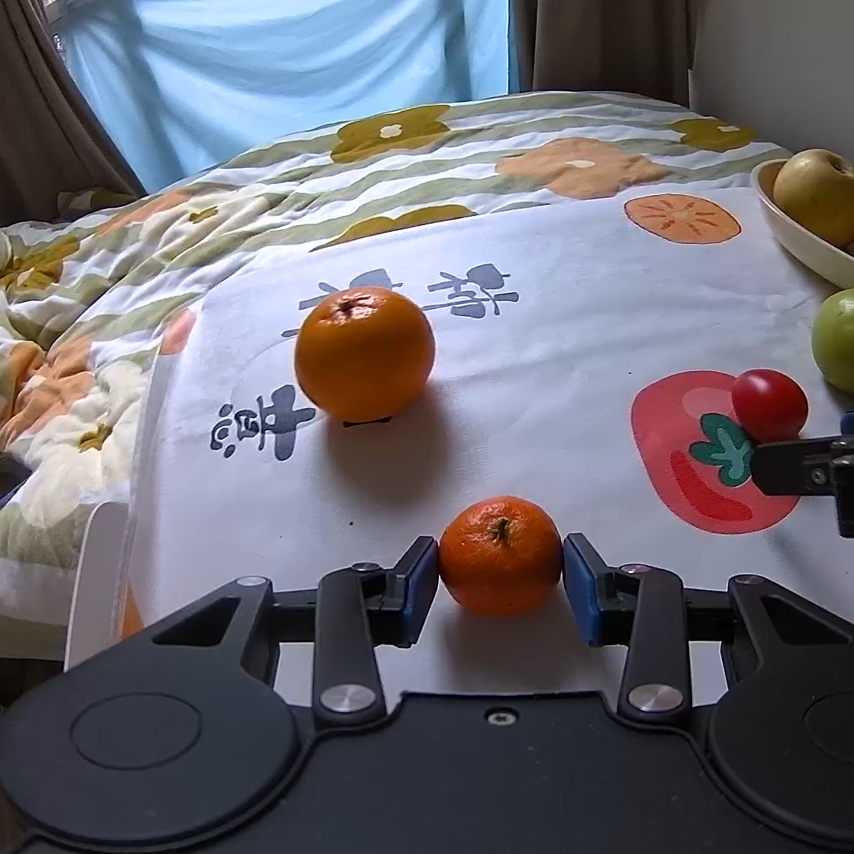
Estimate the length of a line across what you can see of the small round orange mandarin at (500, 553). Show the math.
Actual size ≈ 3.6 cm
Edges: (500, 496), (500, 616)
Apparent size = 616 - 496 = 120 px
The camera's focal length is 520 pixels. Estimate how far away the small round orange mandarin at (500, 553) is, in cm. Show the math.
Distance from the camera = focal length × actual size / apparent size = 520 × 3.6 / 120 = 15.6 cm
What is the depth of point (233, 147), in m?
1.25
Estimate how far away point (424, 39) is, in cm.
121.3
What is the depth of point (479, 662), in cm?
15.7
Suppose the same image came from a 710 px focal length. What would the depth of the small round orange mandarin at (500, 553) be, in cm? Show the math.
Distance from the camera = focal length × actual size / apparent size = 710 × 3.6 / 120 = 21.3 cm
